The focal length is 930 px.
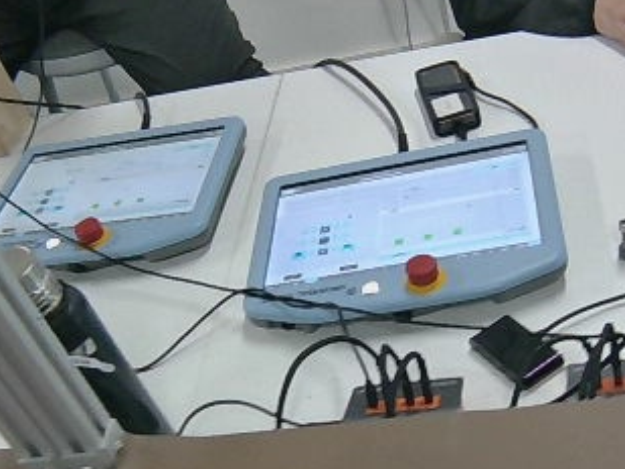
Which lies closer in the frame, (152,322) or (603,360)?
(603,360)

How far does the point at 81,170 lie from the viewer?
1.18 metres

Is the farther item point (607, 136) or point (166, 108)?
point (166, 108)

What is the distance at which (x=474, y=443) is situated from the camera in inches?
22.72

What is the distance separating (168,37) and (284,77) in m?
0.30

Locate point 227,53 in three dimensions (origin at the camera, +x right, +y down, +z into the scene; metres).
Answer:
(-0.124, -0.266, 1.434)

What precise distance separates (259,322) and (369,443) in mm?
304

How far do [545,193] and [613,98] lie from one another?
18.7cm

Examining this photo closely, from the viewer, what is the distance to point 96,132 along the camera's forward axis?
127.8 centimetres

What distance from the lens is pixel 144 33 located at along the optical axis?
148.9cm

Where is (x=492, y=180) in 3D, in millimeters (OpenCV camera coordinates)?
(171, -51, 888)

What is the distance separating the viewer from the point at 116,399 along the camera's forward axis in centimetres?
70.2

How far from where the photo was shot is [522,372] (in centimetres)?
70.8

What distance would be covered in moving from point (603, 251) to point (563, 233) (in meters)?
0.05

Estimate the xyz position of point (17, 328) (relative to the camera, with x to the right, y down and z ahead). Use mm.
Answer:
(-176, 57, 569)

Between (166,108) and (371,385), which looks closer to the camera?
(371,385)

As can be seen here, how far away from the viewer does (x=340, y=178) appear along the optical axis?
980 millimetres

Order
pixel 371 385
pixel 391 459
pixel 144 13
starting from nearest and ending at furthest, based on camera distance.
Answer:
pixel 391 459, pixel 371 385, pixel 144 13

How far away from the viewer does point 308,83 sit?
121.1 cm

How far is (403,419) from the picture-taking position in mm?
612

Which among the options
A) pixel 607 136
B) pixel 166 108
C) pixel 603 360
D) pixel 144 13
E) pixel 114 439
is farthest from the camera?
pixel 144 13

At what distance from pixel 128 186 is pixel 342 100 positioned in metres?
0.28

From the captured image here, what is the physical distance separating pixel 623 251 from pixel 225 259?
0.41 m
